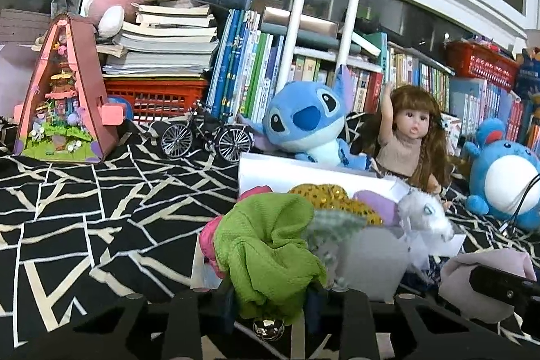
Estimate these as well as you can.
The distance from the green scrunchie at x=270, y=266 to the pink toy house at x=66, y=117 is 47.4 centimeters.
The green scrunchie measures 4.2 centimeters across.
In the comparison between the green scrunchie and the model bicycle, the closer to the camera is the green scrunchie.
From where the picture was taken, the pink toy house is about 40.9 centimeters away.
